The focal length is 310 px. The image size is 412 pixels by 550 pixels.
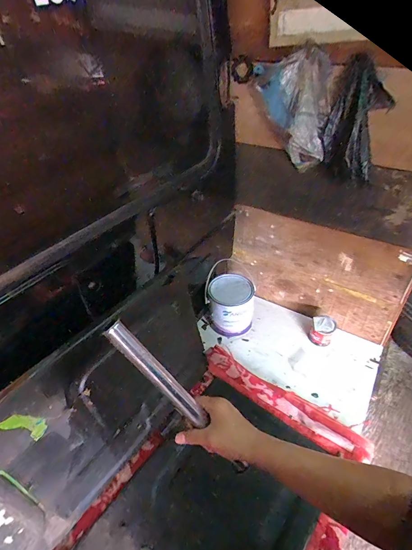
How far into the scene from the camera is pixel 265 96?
2.324 feet

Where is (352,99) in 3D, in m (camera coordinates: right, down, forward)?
(0.266, -0.319, 0.557)

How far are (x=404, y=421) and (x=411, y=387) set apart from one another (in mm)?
203

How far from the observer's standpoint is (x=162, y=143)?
906mm

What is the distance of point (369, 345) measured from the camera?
93.8 centimetres

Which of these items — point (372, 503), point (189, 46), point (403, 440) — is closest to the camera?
point (372, 503)

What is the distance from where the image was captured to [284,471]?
41.8 centimetres

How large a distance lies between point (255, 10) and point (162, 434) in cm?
96.0

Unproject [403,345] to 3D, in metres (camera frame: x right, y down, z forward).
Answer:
(1.065, 0.380, 1.651)

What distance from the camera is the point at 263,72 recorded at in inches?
27.02

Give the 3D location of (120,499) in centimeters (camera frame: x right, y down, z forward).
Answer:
(-19.0, 49.5, 67.7)

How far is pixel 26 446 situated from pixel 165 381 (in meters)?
0.28

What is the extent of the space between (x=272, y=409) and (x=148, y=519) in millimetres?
365

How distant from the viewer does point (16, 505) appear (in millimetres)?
495

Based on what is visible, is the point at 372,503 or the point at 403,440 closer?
the point at 372,503

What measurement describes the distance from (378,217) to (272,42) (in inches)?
17.65

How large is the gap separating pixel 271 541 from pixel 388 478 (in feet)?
1.17

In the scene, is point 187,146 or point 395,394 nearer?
point 187,146

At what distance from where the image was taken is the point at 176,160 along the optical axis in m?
0.91

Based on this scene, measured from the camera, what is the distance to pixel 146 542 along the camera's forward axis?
0.60m

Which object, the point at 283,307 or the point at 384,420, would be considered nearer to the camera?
the point at 283,307

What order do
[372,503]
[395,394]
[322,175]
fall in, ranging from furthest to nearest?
1. [395,394]
2. [322,175]
3. [372,503]

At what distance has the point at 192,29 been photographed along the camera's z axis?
0.61m
